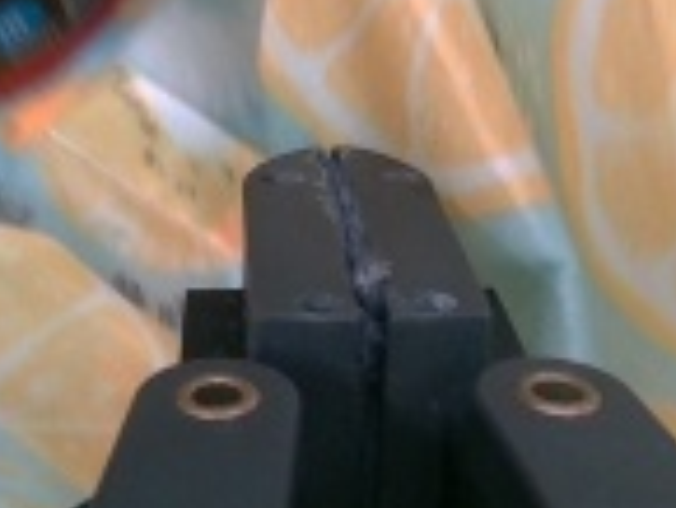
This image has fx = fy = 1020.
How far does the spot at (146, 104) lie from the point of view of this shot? 14.6 cm.
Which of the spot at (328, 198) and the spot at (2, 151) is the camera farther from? The spot at (2, 151).
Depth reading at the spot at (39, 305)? 13.3 cm.
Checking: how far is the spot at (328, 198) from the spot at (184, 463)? 3.9 cm.
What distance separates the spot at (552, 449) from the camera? 6.9 cm.
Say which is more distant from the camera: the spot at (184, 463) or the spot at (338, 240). The spot at (338, 240).
